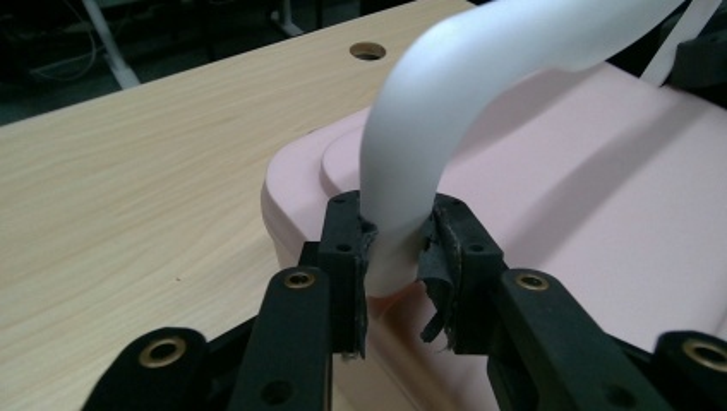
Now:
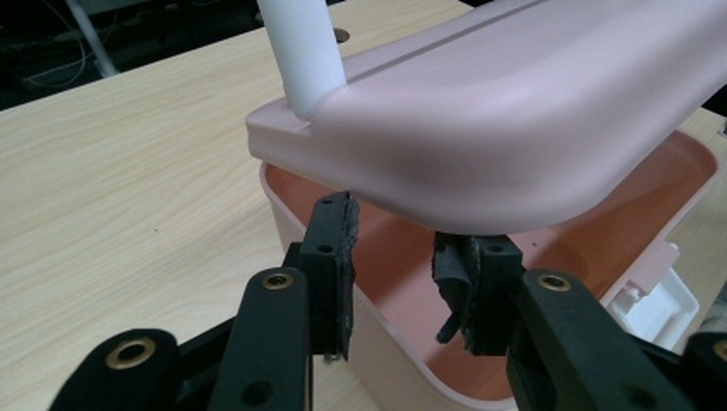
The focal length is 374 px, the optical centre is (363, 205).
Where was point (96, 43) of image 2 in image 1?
[108, 38]
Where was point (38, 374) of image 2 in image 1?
out of view
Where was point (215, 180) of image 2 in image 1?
[244, 219]
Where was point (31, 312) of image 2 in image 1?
[32, 381]
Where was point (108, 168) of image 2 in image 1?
[125, 199]
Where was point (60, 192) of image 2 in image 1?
[70, 227]
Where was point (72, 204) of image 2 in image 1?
[84, 242]
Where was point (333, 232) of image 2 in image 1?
on the gripper
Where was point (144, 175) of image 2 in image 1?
[165, 209]
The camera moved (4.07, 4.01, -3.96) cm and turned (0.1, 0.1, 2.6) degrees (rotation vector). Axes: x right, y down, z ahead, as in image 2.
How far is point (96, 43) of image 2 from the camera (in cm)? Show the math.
Match in image 1: (108, 38)
Lens distortion: small
Without the rotation = (108, 38) rotated by (-0.1, -0.1, -2.6) degrees = (100, 50)
Shift in y = 50 - 43 = 7 px, too small to triangulate
Estimated depth ≈ 141.2 cm
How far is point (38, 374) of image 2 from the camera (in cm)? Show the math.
Match in image 1: out of view, so can't triangulate
Estimated depth ≈ 23.9 cm
